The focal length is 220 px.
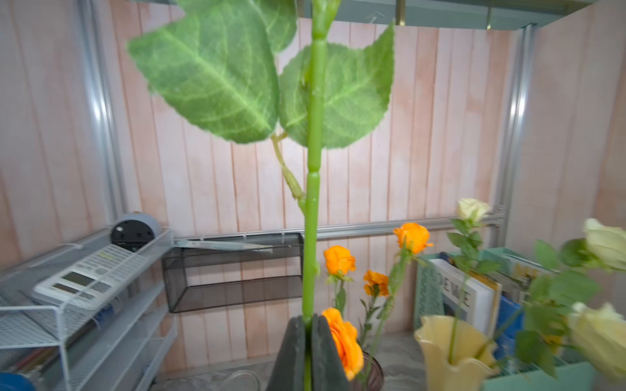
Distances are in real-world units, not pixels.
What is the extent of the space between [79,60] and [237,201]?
0.451 m

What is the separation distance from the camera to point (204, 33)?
0.178 ft

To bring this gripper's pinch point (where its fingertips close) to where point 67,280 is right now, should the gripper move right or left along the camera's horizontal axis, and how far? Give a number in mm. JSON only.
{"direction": "left", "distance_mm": 361}

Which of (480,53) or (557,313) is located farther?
(480,53)

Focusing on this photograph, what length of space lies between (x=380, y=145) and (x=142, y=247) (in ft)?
2.193

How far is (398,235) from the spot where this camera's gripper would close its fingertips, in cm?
43.3

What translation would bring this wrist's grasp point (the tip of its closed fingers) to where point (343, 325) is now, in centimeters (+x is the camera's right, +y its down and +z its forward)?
(4.5, 9.7, 18.0)

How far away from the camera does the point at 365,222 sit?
27.82 inches

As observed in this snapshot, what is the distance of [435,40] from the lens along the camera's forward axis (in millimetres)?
664

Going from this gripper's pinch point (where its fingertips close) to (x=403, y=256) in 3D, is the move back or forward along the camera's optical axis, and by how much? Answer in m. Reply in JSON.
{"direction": "forward", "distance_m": 0.361}

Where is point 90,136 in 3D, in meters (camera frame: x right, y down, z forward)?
(-0.506, -0.139, 0.511)

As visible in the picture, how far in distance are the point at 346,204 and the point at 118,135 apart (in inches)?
25.19

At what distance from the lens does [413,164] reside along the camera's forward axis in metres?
0.721

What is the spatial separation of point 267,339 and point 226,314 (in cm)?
16.0

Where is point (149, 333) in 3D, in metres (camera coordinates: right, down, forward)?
(-0.342, 0.271, 0.474)

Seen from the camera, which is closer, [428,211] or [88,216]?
[88,216]

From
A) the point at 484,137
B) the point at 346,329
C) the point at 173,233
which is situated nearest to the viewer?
the point at 346,329

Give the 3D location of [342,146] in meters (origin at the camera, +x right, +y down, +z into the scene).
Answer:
(0.012, -0.017, 0.076)

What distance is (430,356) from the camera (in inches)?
17.29

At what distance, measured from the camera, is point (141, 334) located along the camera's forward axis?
18.89 inches

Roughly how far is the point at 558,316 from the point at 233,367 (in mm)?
752

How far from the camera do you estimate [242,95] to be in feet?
0.201

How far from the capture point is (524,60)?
68.8 centimetres

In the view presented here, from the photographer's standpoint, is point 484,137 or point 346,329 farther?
point 484,137

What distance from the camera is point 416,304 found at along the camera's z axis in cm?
72.6

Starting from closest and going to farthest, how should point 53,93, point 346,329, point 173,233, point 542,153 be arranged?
point 346,329 → point 53,93 → point 173,233 → point 542,153

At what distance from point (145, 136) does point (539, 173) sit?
113.8 cm
